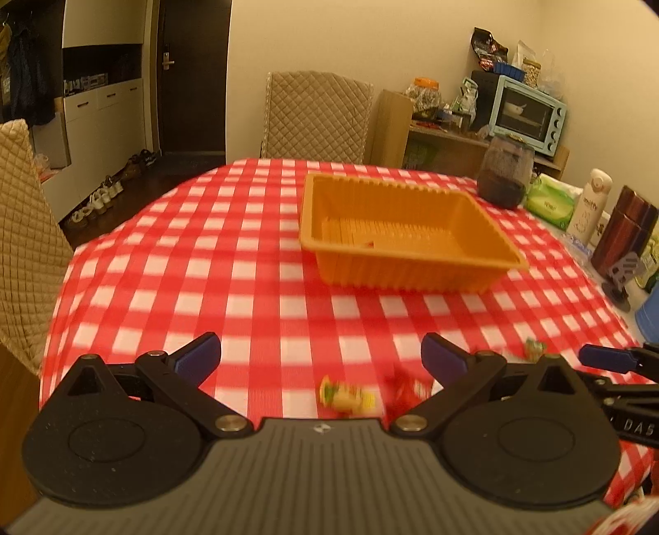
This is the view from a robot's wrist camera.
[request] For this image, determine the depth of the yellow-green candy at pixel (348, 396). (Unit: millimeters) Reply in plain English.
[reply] The z-distance from the camera to the yellow-green candy at pixel (348, 396) is 221 millimeters.
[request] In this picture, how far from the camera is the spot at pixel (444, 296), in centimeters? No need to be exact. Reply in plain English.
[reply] The camera is separated from the spot at pixel (444, 296) by 35 centimeters.
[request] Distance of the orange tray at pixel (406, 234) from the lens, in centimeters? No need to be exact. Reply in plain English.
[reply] The distance from the camera to the orange tray at pixel (406, 234) is 46 centimeters.
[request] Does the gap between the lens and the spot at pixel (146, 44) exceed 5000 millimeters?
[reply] no
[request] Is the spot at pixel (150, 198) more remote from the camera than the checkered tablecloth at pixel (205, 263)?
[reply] yes
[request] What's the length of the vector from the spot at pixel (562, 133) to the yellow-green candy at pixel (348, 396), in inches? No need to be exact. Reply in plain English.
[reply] From the spot at pixel (562, 133) to the yellow-green candy at pixel (348, 396) it is 66 inches.
